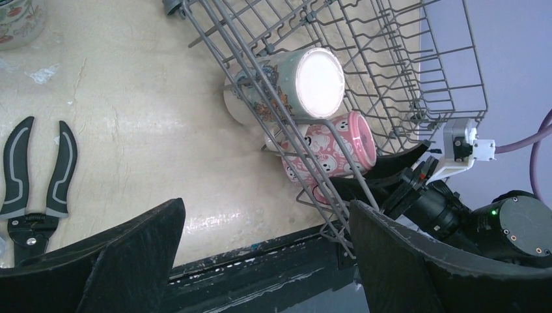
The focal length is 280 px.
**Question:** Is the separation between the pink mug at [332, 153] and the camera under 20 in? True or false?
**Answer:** true

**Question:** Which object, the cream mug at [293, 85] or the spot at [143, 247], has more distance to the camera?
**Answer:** the cream mug at [293, 85]

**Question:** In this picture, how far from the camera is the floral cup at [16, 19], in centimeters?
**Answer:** 22.5 cm

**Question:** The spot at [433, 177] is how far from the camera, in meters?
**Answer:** 0.318 m

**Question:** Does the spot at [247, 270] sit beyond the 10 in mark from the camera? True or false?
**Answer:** true

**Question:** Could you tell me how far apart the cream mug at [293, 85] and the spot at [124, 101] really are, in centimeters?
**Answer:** 21.2 cm

